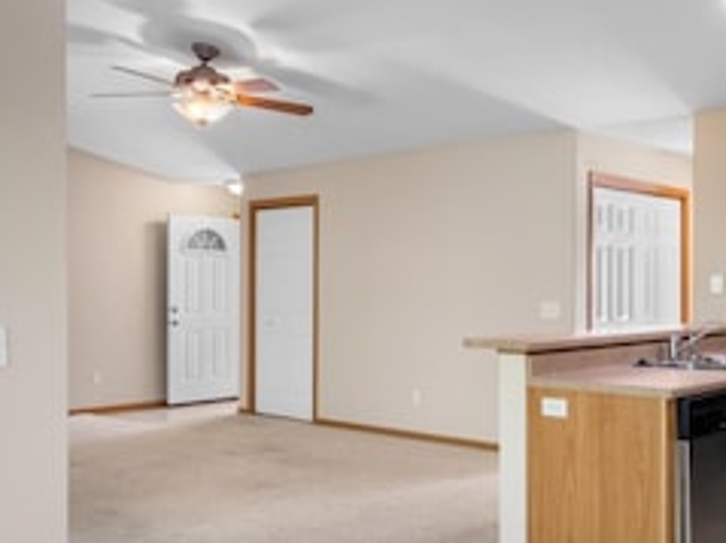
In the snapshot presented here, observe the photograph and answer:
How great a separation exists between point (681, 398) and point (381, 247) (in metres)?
4.76

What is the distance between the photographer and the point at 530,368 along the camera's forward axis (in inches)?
134

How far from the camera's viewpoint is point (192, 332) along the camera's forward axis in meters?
9.45

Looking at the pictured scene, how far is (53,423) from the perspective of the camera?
109 inches

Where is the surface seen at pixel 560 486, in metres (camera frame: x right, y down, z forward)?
(0.78, 0.84, 3.25)

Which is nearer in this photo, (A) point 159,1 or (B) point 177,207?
(A) point 159,1

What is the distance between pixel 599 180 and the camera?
644cm

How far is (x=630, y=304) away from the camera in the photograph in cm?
680

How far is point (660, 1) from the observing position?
4.13 m

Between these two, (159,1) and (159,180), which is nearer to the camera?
(159,1)

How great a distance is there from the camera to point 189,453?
22.0 feet

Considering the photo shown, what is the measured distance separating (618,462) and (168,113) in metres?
5.32

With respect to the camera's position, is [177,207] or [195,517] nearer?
[195,517]

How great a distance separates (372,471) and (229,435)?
6.53ft

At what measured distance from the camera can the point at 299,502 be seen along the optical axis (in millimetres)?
5102

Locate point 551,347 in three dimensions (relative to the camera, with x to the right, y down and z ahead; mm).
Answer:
(782, 314, 3441)

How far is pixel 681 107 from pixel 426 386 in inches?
121

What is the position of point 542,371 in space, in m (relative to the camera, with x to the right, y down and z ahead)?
(0.74, 0.41, 3.43)

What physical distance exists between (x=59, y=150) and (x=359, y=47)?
2.85 m

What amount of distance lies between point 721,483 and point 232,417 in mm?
6013

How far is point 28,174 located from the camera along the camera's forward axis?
273 centimetres
